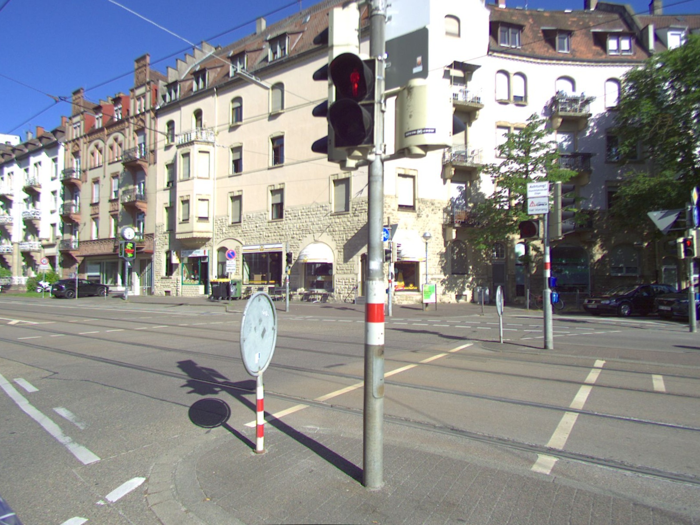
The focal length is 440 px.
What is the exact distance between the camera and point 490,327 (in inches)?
570

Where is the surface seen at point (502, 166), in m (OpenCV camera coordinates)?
(8.15, -5.04, 24.19)

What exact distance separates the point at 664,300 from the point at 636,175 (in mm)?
14283

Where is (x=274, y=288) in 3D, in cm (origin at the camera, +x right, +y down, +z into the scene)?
(-498, 168, 2828)

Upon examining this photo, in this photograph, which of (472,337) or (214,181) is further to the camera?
(214,181)

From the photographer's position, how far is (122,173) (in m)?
37.9

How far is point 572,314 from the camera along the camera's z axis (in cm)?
2168

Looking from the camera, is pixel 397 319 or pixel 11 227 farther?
pixel 11 227

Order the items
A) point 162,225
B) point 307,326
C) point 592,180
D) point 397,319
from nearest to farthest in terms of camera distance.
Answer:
point 307,326
point 397,319
point 592,180
point 162,225

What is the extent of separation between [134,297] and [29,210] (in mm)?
23138

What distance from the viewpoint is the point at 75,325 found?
13.9 metres

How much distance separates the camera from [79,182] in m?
41.8

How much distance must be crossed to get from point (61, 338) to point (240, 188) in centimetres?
2063

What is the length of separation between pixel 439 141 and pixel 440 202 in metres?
23.6

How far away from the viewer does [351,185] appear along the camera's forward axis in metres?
25.1

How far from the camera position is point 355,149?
2.96 metres

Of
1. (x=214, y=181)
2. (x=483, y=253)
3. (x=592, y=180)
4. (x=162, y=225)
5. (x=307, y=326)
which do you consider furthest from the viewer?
(x=162, y=225)

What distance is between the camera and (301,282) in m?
26.8

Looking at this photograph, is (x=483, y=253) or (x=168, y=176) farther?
(x=168, y=176)

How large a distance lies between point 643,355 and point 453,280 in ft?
57.1

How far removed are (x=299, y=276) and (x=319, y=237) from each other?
107 inches

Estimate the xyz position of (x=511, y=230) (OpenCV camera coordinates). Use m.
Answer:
(8.31, -1.62, 23.27)

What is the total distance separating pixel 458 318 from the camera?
18.9 m
